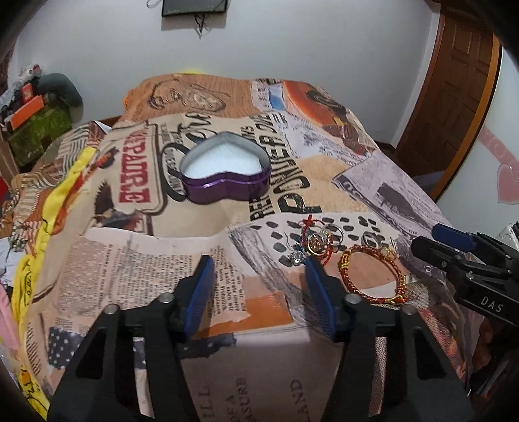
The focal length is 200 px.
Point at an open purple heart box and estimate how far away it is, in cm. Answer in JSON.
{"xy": [225, 174], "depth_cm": 19.8}
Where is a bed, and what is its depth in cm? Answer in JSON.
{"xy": [136, 260], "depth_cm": 14.3}
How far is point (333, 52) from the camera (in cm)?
107.5
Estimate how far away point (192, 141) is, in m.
0.270
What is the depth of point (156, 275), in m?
0.139
